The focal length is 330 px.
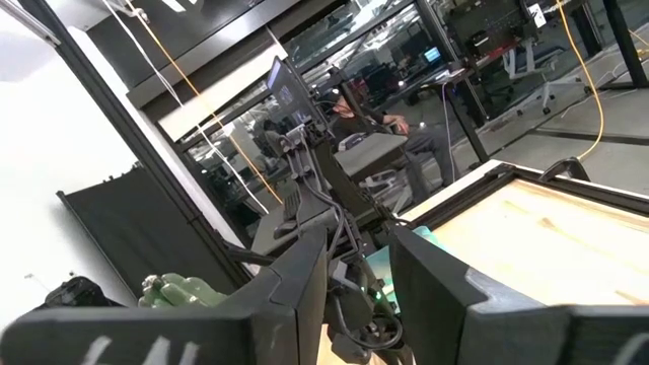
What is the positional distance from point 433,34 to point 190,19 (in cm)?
259.7

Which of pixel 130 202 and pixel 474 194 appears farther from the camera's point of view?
pixel 130 202

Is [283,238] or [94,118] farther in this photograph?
[94,118]

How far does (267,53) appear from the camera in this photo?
351.9 cm

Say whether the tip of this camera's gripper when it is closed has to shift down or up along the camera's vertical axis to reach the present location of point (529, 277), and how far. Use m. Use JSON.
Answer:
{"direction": "down", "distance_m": 0.136}

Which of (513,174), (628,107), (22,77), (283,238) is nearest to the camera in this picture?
(513,174)

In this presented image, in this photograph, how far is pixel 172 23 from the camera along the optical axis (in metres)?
3.389

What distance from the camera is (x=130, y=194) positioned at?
3.194 meters

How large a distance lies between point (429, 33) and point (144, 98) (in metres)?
3.174

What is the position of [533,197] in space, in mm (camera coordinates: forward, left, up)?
(716, -443, -32)

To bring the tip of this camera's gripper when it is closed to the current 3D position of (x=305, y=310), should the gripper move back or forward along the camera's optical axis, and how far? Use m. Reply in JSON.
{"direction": "back", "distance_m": 0.047}

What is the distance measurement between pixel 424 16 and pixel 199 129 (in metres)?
2.760

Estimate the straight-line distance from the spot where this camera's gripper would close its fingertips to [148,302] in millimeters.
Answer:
220

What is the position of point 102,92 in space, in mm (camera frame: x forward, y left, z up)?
(715, 503, 197)

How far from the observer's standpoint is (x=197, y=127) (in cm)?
365.6

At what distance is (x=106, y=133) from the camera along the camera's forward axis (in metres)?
3.751

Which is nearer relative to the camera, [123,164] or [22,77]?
[22,77]

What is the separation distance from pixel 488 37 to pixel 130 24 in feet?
10.999

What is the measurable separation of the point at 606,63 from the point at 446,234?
4060mm

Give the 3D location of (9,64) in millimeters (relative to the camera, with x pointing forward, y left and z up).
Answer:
(2886, 2852, 1045)

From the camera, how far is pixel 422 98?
11.592 ft

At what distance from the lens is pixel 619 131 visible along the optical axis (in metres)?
2.362

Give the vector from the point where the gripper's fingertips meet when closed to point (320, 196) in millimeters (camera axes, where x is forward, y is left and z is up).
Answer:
(395, 27, -2)

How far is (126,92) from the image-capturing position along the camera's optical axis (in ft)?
11.481

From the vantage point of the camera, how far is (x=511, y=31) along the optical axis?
2281 millimetres

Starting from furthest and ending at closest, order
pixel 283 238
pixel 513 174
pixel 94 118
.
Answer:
pixel 94 118
pixel 283 238
pixel 513 174

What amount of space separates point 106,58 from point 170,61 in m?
0.684
